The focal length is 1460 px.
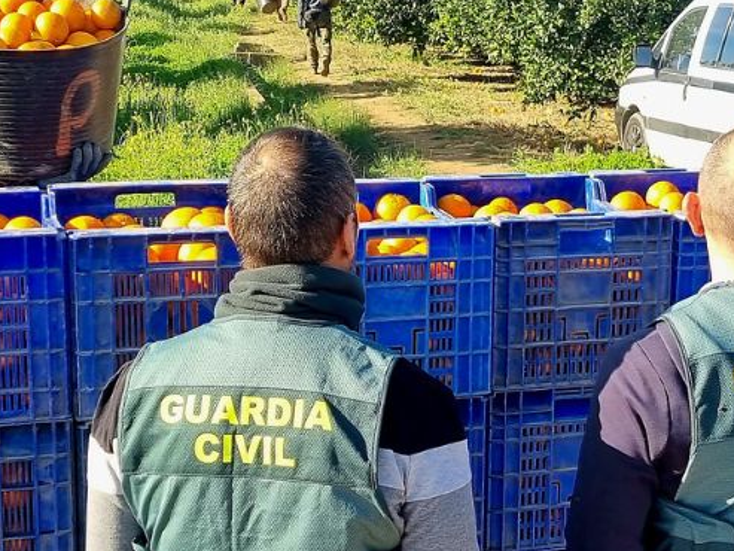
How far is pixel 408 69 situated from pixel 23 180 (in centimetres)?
2205

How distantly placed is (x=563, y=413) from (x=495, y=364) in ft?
0.72

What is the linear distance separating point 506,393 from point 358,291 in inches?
44.9

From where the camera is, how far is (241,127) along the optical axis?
17068mm

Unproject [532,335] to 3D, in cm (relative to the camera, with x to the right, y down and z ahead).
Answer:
(41, 15, 359)

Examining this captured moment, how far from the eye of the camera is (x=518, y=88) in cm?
2332

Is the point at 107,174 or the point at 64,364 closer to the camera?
the point at 64,364

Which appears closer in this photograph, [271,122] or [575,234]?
[575,234]

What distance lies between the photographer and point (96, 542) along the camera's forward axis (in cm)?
264

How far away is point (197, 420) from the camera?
2.45m

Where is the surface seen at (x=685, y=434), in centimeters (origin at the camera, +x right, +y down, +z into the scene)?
(61, 30, 275)

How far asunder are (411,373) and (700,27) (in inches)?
408

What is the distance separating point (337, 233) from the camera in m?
2.52

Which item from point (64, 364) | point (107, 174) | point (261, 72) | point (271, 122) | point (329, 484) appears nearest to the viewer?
point (329, 484)

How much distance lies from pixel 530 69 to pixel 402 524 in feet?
54.5

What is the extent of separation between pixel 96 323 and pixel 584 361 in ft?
3.87

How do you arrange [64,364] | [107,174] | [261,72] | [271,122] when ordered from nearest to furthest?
[64,364] < [107,174] < [271,122] < [261,72]

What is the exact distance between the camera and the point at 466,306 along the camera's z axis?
349 cm

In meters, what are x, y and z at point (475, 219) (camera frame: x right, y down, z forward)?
(0.26, -0.13, 3.49)

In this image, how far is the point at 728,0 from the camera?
11.7 m

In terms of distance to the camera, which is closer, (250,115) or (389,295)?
(389,295)

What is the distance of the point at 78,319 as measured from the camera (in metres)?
3.32

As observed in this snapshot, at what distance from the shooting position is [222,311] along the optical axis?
101 inches
